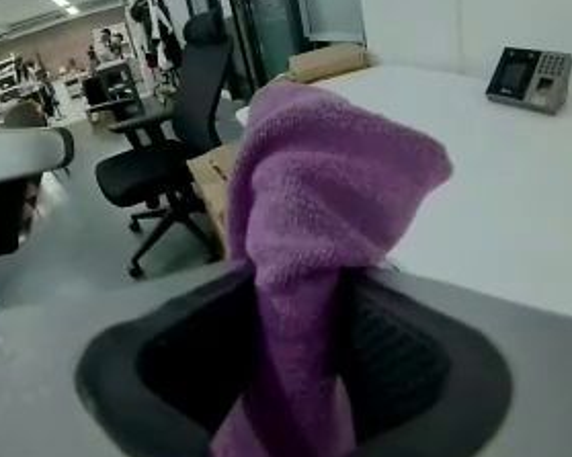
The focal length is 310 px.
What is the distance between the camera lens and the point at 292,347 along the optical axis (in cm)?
11.2

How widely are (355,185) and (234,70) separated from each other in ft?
11.151

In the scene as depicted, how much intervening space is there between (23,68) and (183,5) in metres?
2.746

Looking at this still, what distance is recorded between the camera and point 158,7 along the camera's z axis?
3.059 meters

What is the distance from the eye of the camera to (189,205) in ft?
5.195

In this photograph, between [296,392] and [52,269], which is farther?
[52,269]

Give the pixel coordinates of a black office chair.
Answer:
(152, 148)

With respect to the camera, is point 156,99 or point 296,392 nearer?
point 296,392

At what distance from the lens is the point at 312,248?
0.097 m

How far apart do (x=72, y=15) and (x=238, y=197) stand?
590.6 centimetres

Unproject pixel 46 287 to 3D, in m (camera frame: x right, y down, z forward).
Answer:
(-1.309, 0.419, 1.569)

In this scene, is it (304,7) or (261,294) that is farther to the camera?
(304,7)

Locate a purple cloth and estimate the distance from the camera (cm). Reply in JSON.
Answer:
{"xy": [314, 189], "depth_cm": 9.9}

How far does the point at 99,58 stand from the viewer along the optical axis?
11.454 ft

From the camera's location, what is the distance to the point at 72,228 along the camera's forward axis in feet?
6.405

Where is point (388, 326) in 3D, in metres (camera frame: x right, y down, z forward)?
(0.028, 0.028, 0.088)

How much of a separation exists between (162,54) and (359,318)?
4.150 metres

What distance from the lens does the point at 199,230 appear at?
153.5cm

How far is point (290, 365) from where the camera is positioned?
0.117 meters
